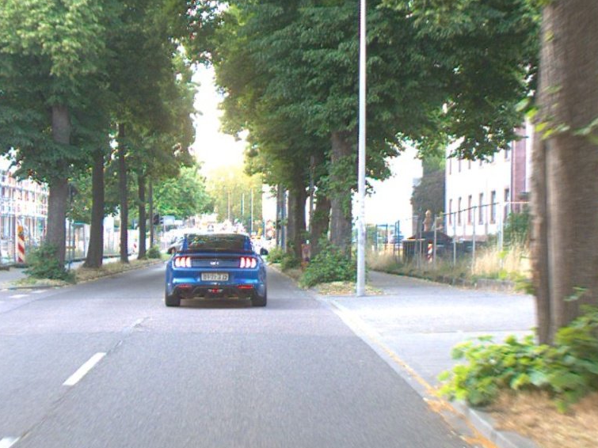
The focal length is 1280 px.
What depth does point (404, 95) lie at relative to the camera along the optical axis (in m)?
33.1

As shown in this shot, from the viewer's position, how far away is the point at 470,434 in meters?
9.30

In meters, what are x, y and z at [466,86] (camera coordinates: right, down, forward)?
(4.73, -3.69, 36.18)

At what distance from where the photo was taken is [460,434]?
928 centimetres

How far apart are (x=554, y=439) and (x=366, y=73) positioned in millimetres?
26023

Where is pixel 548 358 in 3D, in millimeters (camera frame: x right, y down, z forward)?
(1881, 970, 9682)

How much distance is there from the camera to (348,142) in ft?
115

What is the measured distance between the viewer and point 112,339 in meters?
16.2

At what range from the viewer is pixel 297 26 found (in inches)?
1316

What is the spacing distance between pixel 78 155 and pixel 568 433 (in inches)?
1231

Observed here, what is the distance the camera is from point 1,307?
24.5 m

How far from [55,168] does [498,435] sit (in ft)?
101

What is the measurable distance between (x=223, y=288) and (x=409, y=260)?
95.7 ft

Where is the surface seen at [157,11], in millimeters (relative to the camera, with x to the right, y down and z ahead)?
(-5292, -7547, 47533)

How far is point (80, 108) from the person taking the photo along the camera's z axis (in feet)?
134

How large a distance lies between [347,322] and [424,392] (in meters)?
8.15

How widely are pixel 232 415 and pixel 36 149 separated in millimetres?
29419

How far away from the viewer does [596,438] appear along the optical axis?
8.34m
